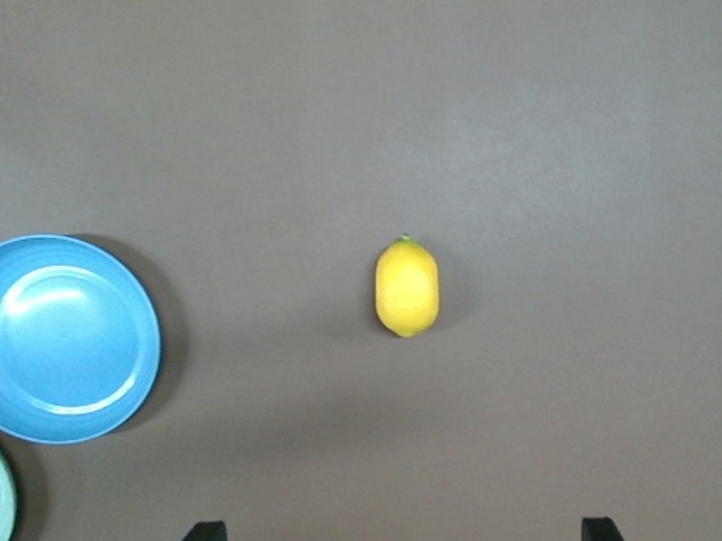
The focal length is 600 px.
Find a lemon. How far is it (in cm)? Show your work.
Location: (407, 286)
Opposite edges: (407, 235), (407, 336)
Size in the image = 336 - 235 = 101 px
Real size ≈ 9.4 cm
Distance from the camera = focal length * real size / size in the image = 600 * 9.4 / 101 = 55.8 cm
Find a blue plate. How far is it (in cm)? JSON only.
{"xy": [52, 338], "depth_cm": 57.2}
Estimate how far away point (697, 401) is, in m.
0.61
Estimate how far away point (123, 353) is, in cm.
57.6
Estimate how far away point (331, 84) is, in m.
0.56
